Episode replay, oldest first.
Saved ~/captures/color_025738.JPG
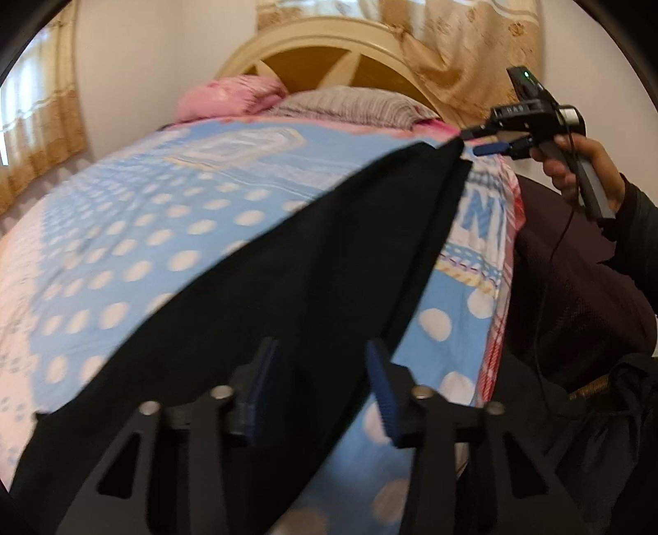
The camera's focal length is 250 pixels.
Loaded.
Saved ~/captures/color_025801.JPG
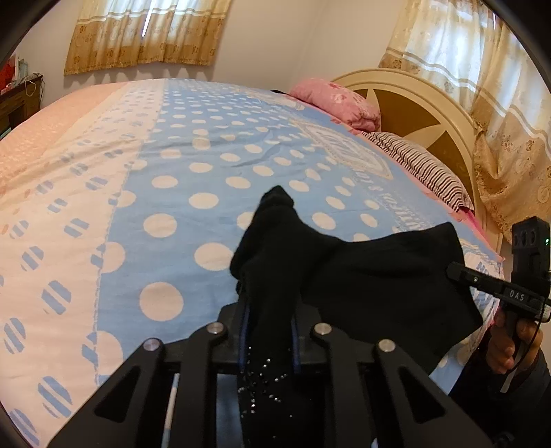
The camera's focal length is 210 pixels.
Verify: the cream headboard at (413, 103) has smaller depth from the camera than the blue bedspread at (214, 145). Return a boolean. false
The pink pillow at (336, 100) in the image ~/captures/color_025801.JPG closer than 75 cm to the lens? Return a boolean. false
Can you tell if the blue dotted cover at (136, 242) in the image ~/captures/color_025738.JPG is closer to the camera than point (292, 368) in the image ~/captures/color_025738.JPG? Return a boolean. false
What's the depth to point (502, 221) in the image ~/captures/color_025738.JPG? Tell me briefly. Roughly 25.4 cm.
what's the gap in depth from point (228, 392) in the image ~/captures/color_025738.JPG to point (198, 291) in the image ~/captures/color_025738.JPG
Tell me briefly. Around 10.9 cm, I think.
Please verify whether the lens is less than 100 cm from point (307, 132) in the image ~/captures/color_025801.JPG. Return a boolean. true
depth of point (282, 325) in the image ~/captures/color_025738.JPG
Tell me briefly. About 16.9 cm from the camera.
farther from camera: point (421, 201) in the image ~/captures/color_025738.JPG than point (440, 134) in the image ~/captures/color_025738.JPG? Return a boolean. false
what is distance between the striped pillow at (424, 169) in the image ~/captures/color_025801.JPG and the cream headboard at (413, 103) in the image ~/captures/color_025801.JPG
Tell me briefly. Looks like 62.7 cm.
